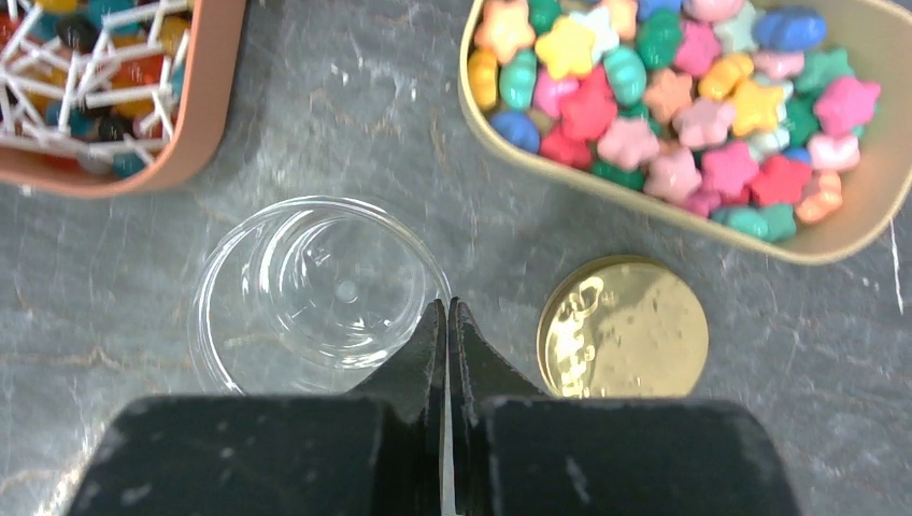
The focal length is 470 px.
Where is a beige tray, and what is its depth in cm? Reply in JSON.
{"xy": [879, 176], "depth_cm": 19.6}
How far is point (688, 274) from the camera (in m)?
0.232
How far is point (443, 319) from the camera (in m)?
0.127
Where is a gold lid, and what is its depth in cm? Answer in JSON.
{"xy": [622, 325], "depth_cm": 22.2}
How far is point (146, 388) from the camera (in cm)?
22.5
